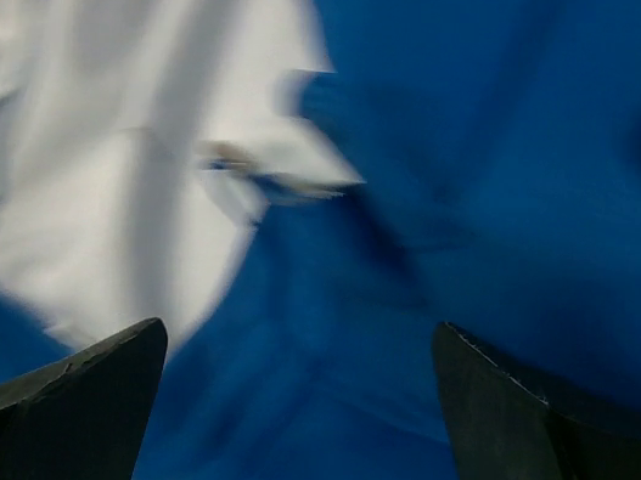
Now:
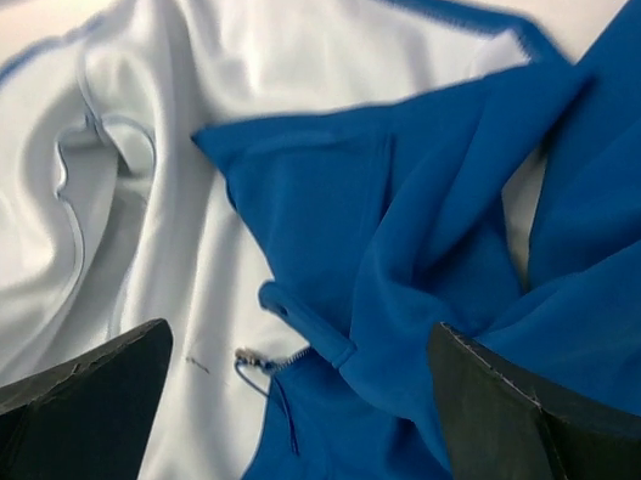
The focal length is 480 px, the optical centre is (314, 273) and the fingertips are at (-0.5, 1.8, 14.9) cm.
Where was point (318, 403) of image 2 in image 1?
[336, 264]
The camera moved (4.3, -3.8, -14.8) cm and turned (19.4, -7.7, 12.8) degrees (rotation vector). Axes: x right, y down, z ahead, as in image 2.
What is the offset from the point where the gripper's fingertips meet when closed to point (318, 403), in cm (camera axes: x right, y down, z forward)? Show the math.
Match in image 1: (336, 264)
Lens distortion: small
Without the rotation = (336, 264) rotated by (-19.4, 7.7, -12.8) degrees = (421, 419)
Disparity in x = 421 − 318 = 103 px
Pixels from centre = 421 − 314 = 107 px
Depth = (focal length × move right − pixels from centre × move ahead) / disparity = (480 × 4.3 − 107 × (-14.8)) / 103 = (2064 − (-1583.6)) / 103 = 3647.6 / 103 = 35.4 cm
Right of the camera = (x − centre x) × depth / focal length = (318 − 314) × 35.4 / 480 = 0.3 cm
Down from the camera = (y − centre y) × depth / focal length = (403 − 273) × 35.4 / 480 = 9.6 cm
From the fingertips = (right, down, depth) − fingertips = (0.3, 9.6, 35.4) − (-0.5, 1.8, 14.9) = (0.8, 7.8, 20.5) cm
Between the fingers? no
